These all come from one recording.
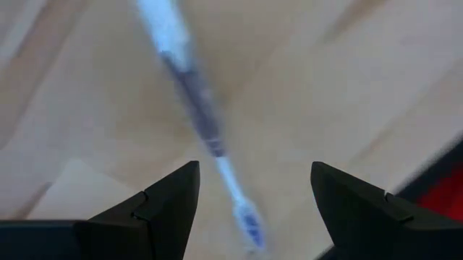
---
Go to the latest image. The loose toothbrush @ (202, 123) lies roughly 4.7 centimetres from the fingertips.
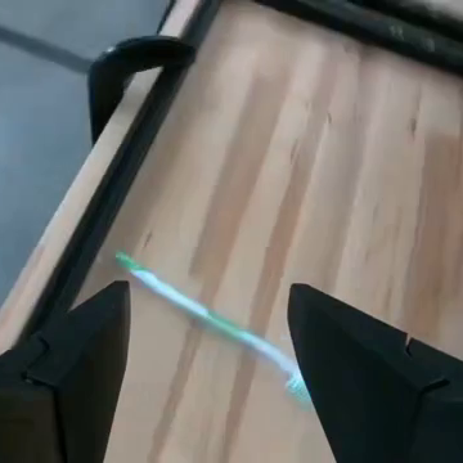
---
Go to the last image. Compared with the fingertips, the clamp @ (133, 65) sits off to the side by 5.1 centimetres to the left.
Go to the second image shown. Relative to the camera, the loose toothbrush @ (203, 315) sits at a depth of 30.1 centimetres.
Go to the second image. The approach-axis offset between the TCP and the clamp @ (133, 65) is 28.0 centimetres.
